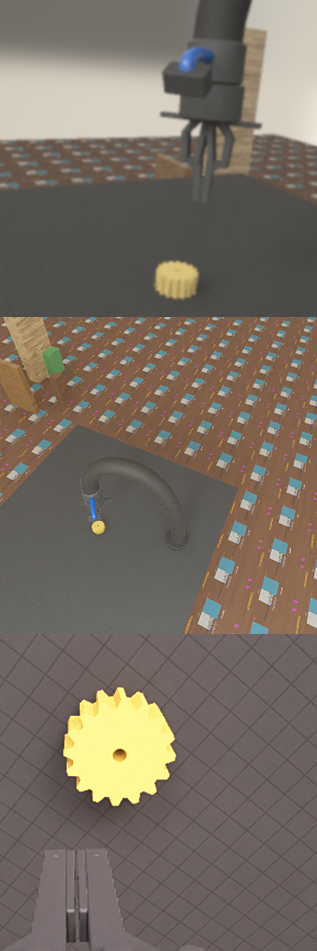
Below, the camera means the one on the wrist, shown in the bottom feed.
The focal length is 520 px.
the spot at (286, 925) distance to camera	31.6 cm.
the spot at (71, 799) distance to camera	26.4 cm.
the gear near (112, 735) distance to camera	22.9 cm.
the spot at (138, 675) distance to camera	24.4 cm.
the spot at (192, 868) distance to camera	29.1 cm.
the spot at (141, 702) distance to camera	23.0 cm.
